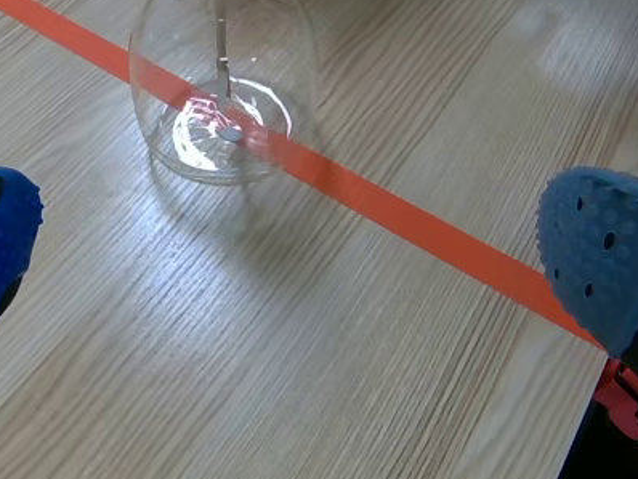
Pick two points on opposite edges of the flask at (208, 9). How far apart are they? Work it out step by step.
True size ≈ 7.2 cm
Endpoints: (143, 9), (303, 9)
Size in the image = 303 − 143 = 160 px
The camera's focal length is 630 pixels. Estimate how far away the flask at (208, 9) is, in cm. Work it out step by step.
Distance from the camera = focal length × true size / size in the image = 630 × 7.2 / 160 = 28.4 cm
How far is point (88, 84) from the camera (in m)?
0.38
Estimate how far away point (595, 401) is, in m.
0.27
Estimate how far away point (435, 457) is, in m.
0.25
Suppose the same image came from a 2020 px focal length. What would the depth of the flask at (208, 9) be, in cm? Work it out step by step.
Distance from the camera = focal length × true size / size in the image = 2020 × 7.2 / 160 = 90.9 cm
